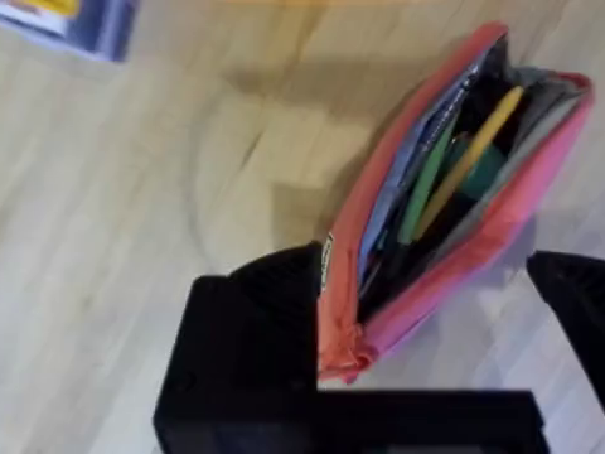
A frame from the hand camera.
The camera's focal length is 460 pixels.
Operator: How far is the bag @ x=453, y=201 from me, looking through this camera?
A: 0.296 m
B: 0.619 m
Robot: A
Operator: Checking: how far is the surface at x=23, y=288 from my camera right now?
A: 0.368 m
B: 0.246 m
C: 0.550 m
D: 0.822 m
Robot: A
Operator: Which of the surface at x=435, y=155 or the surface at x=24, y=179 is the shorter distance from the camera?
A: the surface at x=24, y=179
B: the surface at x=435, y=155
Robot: B
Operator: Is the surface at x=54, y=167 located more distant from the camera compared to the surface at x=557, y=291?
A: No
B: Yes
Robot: B
